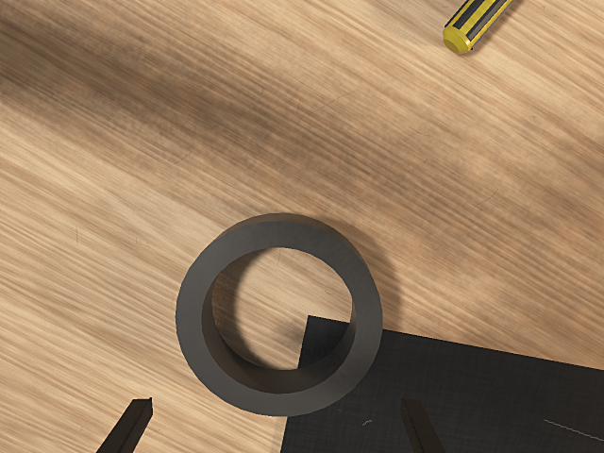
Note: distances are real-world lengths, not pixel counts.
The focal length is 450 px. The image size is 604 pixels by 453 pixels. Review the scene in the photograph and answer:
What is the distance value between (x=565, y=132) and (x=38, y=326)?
299mm

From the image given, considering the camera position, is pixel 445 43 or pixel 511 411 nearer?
pixel 445 43

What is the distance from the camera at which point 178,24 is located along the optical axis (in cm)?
22.0

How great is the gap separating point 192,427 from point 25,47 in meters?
0.221

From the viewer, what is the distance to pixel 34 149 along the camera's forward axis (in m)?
0.233

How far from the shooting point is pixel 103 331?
0.825 feet

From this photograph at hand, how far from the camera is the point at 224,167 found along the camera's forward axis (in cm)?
23.3

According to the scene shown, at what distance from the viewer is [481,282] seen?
0.794 ft

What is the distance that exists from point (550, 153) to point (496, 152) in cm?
2.7

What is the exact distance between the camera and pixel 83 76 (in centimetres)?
22.6

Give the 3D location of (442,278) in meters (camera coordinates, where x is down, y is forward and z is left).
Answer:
(0.028, 0.242, -0.075)

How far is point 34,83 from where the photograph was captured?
22.7 centimetres

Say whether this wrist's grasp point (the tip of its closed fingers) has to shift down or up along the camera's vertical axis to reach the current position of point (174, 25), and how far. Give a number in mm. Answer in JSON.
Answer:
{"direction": "up", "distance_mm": 162}

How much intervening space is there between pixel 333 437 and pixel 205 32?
0.229 m

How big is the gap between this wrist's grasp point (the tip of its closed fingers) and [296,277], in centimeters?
8.9

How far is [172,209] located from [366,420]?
16.0cm

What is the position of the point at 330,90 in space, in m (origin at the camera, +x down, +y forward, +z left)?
(-0.068, 0.225, -0.014)

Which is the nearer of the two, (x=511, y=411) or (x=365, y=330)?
(x=365, y=330)

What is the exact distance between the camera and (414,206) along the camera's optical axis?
23.5 centimetres

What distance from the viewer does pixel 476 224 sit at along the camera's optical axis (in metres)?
0.236

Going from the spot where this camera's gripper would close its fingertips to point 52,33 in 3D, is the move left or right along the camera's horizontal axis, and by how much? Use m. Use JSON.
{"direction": "left", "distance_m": 0.114}

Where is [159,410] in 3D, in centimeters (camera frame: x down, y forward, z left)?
(10.6, 26.0, 8.2)

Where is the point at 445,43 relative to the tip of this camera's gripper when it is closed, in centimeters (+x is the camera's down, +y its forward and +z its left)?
(-15.1, 5.2, -7.7)

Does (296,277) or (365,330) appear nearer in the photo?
(365,330)

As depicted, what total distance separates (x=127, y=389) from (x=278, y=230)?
13.5 cm
